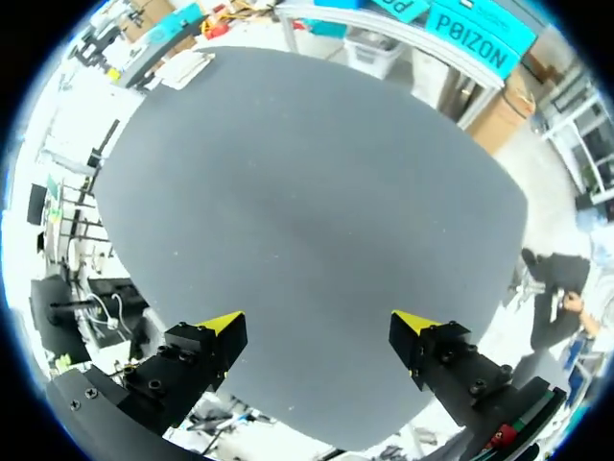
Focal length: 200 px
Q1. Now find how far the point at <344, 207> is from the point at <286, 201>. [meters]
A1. Best guess: 0.091 m.

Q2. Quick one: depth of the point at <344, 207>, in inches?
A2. I'd say 12.0 in.

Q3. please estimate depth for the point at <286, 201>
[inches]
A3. Roughly 12.3 in.

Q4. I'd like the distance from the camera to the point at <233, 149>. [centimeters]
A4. 33.1 cm from the camera.

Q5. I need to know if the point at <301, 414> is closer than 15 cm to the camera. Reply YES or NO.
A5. NO

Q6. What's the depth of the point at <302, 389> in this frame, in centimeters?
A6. Approximately 27.6 cm.

